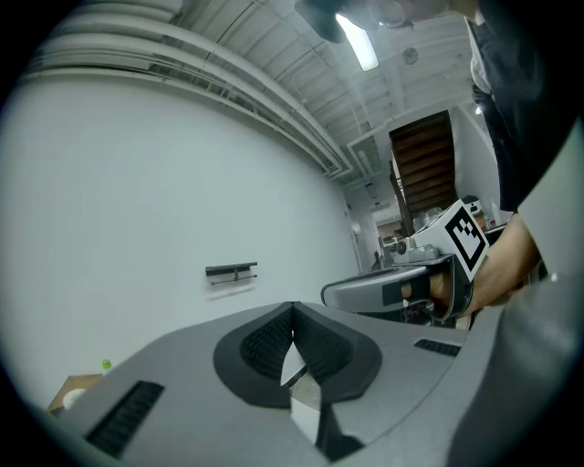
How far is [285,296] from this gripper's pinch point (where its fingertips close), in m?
1.014

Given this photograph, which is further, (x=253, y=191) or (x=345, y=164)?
(x=345, y=164)

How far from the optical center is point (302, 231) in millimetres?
1436

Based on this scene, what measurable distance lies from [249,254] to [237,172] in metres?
0.648

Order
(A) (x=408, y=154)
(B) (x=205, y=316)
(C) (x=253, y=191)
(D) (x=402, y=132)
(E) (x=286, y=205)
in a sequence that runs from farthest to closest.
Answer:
(A) (x=408, y=154)
(D) (x=402, y=132)
(E) (x=286, y=205)
(C) (x=253, y=191)
(B) (x=205, y=316)

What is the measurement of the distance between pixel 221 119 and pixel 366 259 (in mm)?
3863

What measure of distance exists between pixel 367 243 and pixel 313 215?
115.56 inches

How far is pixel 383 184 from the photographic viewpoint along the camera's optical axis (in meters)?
3.460

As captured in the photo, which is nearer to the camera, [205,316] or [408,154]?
[205,316]

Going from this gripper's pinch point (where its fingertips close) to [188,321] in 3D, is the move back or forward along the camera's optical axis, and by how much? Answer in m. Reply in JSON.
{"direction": "forward", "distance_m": 0.407}

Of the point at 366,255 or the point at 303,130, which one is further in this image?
the point at 366,255

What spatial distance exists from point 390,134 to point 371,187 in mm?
1731

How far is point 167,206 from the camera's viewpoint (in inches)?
22.83

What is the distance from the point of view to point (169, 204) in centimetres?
58.9

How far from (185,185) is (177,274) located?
504 millimetres

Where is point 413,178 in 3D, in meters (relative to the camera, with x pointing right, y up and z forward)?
(2.557, 1.174, 2.196)

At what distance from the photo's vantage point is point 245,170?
3.484ft

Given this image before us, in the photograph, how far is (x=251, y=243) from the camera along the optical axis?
93.4 centimetres

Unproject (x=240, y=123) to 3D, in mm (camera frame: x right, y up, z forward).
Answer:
(-522, 1153, 1158)

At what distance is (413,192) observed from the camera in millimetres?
2426

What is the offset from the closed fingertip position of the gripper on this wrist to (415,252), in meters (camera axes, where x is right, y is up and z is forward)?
(0.142, 0.032, 0.023)

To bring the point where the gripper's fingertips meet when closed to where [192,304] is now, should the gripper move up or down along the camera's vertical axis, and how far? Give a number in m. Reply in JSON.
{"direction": "down", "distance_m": 0.295}

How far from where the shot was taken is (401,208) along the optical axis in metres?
2.939

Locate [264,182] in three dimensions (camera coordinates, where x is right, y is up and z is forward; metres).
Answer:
(-0.242, 0.469, 1.196)

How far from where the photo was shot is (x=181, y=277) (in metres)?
0.560

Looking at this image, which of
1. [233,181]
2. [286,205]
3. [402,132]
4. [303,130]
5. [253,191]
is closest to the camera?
[233,181]

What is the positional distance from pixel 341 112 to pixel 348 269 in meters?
2.416
